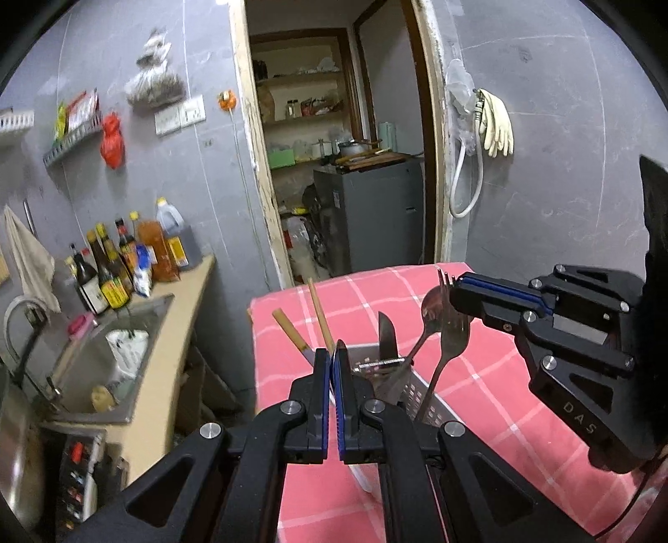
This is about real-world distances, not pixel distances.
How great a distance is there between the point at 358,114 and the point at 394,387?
82.19 inches

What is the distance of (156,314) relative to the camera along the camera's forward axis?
1.898 ft

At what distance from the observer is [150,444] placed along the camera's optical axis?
0.871ft

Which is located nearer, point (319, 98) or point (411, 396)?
point (411, 396)

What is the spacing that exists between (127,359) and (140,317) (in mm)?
129

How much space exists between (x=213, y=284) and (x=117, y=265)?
1.229 feet

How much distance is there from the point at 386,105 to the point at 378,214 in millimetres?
853

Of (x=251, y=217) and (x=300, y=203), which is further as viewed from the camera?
(x=300, y=203)

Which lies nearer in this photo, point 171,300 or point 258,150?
point 171,300

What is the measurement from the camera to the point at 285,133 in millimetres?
1775

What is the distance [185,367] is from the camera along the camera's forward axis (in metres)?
0.86

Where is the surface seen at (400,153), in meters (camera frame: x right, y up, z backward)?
(0.410, 0.801, -1.310)

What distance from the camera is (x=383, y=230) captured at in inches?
53.30

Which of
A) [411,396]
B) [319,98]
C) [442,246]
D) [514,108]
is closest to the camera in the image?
[411,396]

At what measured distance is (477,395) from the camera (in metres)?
0.29

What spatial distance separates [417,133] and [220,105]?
106.5cm

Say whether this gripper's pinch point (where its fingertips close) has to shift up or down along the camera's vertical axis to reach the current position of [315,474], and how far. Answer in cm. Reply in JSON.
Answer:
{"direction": "down", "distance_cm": 17.4}

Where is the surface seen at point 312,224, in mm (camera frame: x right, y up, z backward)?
(-131, 489, -1865)

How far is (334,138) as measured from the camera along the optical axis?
6.085ft

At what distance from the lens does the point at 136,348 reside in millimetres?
517

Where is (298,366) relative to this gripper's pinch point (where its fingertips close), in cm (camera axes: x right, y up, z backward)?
(-4.7, -8.1, -24.5)

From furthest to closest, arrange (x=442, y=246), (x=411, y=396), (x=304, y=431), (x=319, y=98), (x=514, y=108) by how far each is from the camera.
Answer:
(x=319, y=98) → (x=442, y=246) → (x=514, y=108) → (x=411, y=396) → (x=304, y=431)

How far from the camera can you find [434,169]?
92.5cm

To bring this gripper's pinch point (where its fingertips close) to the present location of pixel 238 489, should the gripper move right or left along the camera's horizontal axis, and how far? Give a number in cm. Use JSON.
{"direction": "left", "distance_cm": 2.1}

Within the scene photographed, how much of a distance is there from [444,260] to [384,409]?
1.16m

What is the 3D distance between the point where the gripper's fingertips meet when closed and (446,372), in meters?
0.29

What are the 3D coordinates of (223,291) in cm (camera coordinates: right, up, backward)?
(-40.3, -0.5, -91.0)
